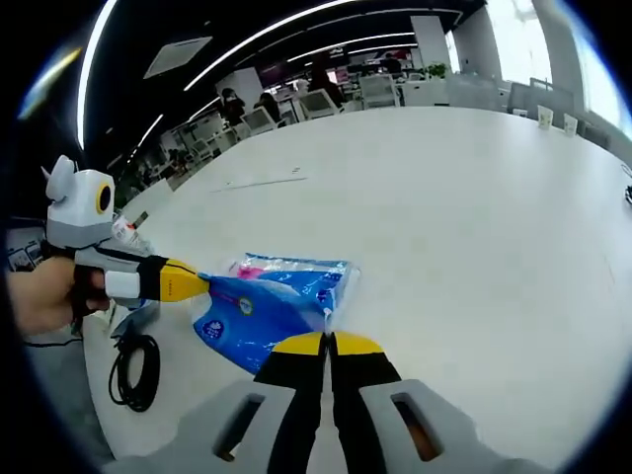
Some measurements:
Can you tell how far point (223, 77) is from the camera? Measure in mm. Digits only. 3808
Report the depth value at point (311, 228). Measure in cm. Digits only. 23.0
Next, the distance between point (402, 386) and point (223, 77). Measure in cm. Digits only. 641.9
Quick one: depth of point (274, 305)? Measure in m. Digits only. 0.133
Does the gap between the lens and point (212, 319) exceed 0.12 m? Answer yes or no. yes
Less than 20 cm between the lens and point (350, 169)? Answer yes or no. no
